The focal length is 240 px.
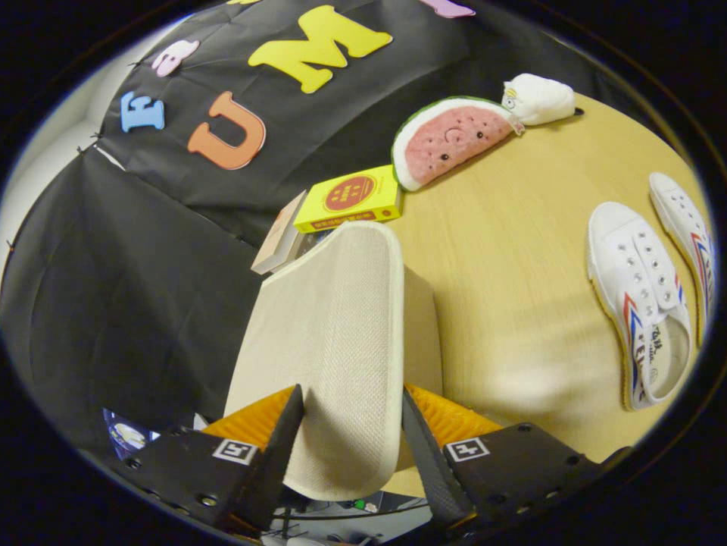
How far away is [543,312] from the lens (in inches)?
8.05

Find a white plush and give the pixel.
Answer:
(537, 98)

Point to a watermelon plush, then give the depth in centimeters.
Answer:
[451, 140], 38.1 centimeters

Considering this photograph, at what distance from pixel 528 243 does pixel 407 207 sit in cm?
29.6

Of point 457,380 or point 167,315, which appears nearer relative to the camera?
point 457,380

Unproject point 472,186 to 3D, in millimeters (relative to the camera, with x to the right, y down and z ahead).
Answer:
(204, -186, 398)

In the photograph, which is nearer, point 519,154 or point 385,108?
point 519,154

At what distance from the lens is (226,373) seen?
88.2 cm

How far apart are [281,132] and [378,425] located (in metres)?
0.910

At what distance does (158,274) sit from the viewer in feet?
2.539

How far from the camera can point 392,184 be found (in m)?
0.510

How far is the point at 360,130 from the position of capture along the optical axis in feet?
2.154

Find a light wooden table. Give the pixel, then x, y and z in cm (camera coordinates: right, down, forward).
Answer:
(516,250), at (19.9, -3.4, 27.3)

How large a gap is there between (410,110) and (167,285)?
1187mm

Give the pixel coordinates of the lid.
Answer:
(334, 341)

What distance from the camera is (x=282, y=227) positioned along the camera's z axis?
0.675m

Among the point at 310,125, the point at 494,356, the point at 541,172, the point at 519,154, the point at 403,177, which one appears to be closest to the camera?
the point at 494,356

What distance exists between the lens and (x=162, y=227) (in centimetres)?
80.8

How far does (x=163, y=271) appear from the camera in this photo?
2.597 feet

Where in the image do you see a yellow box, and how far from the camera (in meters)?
(349,199), 0.547 meters

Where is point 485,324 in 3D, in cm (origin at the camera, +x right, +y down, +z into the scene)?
(14.1, 6.8, 25.2)

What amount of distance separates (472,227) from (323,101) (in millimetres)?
650
